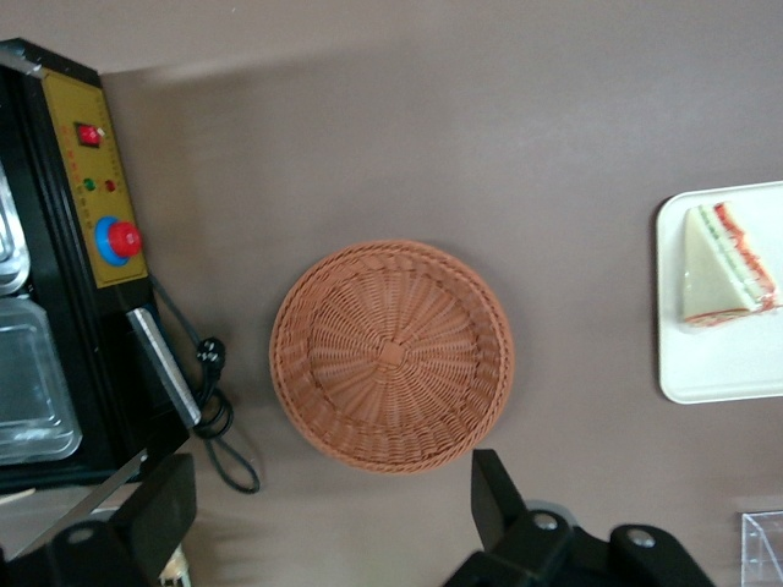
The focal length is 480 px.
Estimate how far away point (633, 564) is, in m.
0.09
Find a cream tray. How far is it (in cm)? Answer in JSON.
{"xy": [716, 362], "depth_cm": 59.6}
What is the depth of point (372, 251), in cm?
54.6
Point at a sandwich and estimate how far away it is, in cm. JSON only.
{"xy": [721, 263], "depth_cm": 53.2}
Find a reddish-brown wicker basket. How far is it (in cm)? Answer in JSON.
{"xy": [392, 355], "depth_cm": 60.9}
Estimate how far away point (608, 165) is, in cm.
56.3
